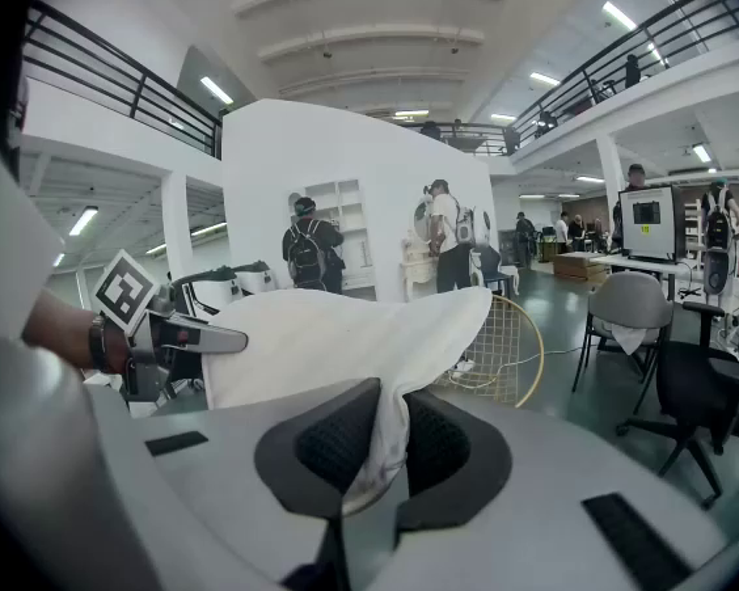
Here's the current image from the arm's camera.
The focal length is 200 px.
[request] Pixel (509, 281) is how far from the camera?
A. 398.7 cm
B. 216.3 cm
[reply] B. 216.3 cm
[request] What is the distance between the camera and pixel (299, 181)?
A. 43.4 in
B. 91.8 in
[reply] B. 91.8 in
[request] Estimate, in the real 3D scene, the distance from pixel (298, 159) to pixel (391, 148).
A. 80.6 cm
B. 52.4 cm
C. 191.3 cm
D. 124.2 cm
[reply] D. 124.2 cm
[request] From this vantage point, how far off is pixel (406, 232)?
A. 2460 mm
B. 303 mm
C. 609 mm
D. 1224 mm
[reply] A. 2460 mm
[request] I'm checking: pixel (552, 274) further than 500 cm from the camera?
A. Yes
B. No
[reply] B. No
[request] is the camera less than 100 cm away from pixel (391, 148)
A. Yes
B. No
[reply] B. No
